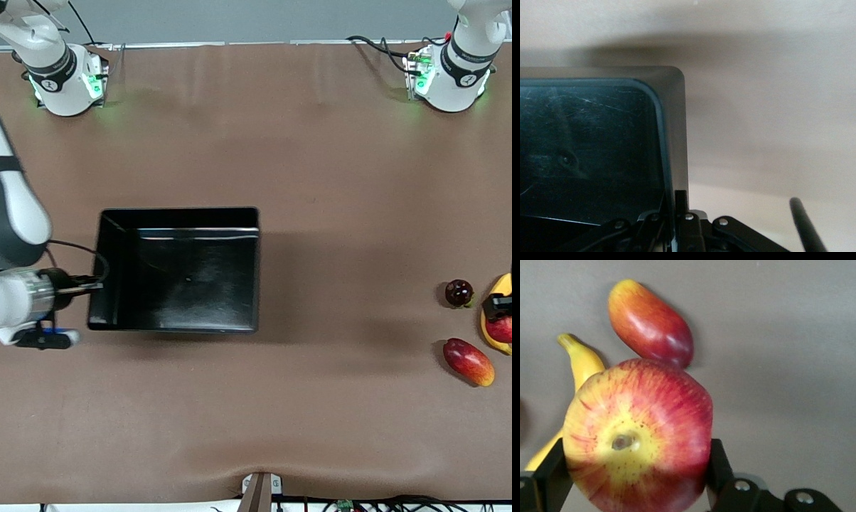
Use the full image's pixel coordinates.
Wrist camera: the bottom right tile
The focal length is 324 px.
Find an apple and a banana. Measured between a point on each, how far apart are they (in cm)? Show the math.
Apple: at (637, 439), depth ≈ 12.7 cm
Banana: at (583, 362), depth ≈ 37.7 cm
Offset in the image plane ≈ 8.1 cm
Depth offset = 37.7 − 12.7 = 25.0 cm
Straight-line distance = √(offset in the image plane² + depth offset²) = √(8.1² + 25.0²) = 26.3 cm
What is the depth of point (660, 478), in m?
0.12
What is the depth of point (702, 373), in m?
0.40
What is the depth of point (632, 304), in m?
0.35
